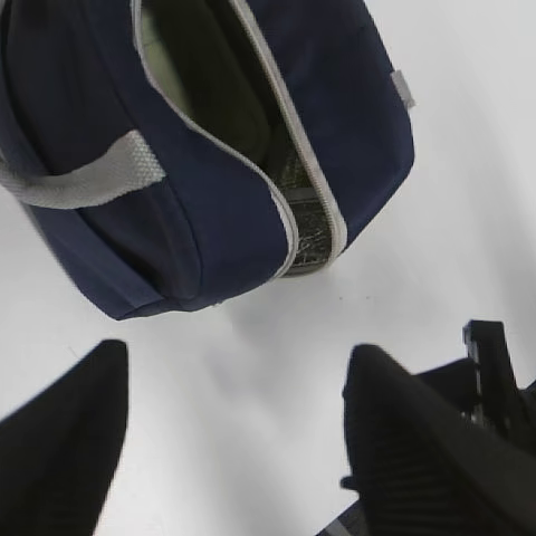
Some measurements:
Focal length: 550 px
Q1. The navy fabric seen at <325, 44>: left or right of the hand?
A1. Right.

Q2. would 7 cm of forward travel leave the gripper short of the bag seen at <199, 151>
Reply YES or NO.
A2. YES.

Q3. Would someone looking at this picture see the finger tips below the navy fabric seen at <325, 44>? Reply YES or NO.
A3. YES.

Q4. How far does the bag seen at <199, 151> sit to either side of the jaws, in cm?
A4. For the bag seen at <199, 151>: 1.5 cm to the left.

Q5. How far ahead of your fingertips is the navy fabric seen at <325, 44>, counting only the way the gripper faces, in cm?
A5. That'd be 18.8 cm.

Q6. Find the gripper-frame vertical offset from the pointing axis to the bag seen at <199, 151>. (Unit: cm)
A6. You need 3.6 cm up.

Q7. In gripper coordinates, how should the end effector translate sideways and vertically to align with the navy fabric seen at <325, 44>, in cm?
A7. The in-plane displacement from the gripper axis to the navy fabric seen at <325, 44> amounts to 4.2 cm to the right and 7.0 cm up.

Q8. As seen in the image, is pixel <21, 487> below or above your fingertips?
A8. In the image, pixel <21, 487> is below the fingertips.

